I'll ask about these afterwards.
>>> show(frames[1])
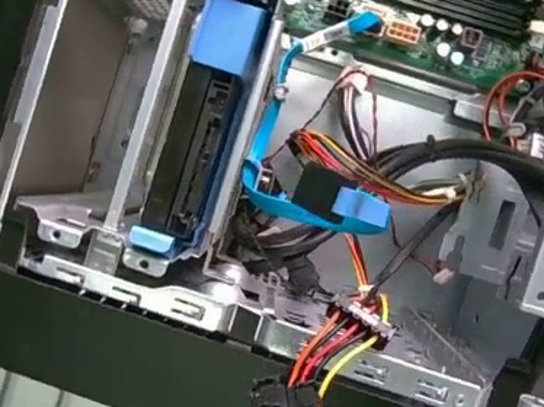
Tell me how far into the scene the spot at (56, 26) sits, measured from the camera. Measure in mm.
206 millimetres

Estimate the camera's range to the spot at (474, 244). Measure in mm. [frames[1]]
317 millimetres

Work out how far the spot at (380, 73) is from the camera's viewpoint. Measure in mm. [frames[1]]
364 millimetres

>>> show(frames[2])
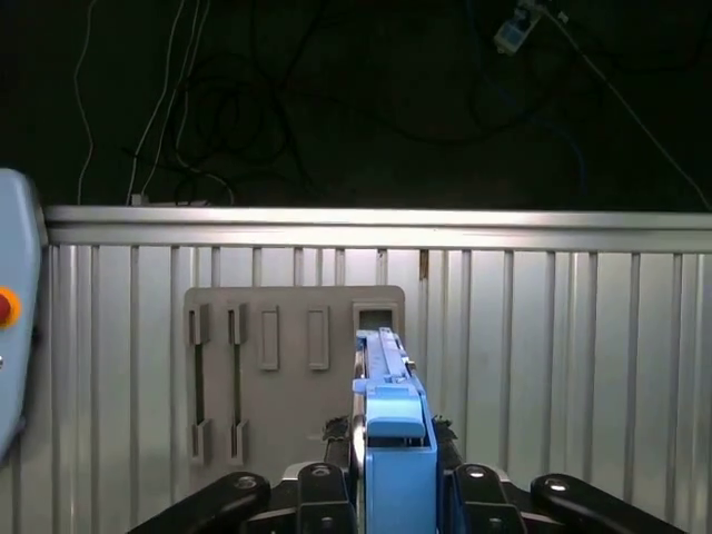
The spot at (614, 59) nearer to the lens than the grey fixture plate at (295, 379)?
no

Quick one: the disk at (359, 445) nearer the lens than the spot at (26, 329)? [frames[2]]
yes

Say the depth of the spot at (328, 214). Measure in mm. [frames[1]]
164 millimetres

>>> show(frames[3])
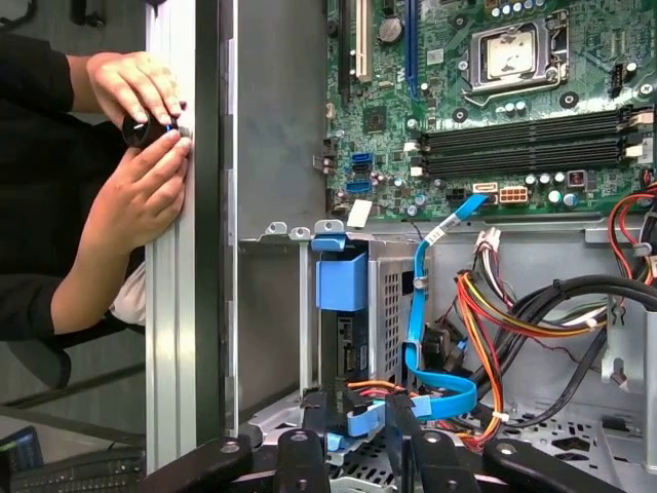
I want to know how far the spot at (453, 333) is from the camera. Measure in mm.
340 millimetres

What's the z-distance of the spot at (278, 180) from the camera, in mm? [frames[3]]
325 millimetres

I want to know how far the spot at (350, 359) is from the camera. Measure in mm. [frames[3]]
223 millimetres

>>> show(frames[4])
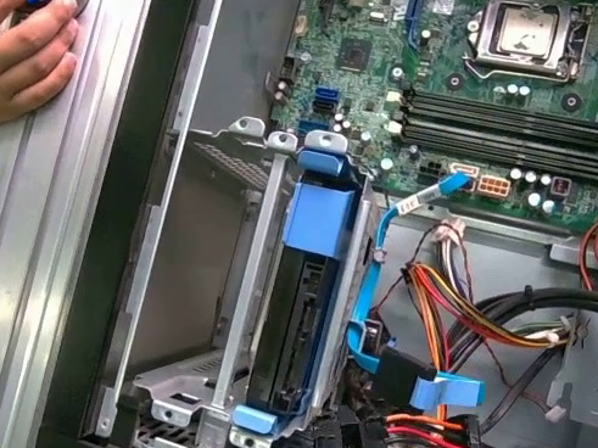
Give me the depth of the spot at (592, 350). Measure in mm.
257 millimetres

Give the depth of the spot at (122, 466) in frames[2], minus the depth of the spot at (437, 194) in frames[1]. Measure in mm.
113 millimetres

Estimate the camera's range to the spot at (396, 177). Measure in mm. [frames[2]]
1242 millimetres

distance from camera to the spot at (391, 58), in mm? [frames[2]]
1225 millimetres

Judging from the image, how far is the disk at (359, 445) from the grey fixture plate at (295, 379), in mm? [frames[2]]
284 millimetres

